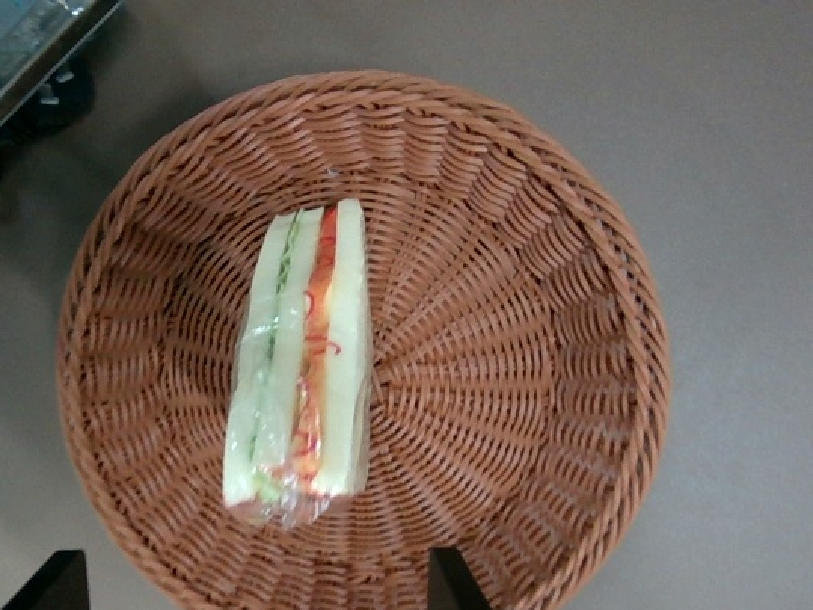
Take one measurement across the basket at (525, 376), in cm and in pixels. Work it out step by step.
Actual span ~ 28.9 cm
Opposite edges: (85, 485), (640, 250)
Apparent span = sqrt((640 - 85)**2 + (485 - 250)**2) = 603 px
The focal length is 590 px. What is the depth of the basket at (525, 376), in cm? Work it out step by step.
Distance from the camera = focal length * actual span / apparent span = 590 * 28.9 / 603 = 28.3 cm
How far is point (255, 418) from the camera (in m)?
0.225
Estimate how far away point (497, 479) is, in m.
0.317
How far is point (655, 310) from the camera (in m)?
0.250
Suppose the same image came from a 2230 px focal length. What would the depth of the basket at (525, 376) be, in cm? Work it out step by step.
Distance from the camera = focal length * actual span / apparent span = 2230 * 28.9 / 603 = 106.9 cm
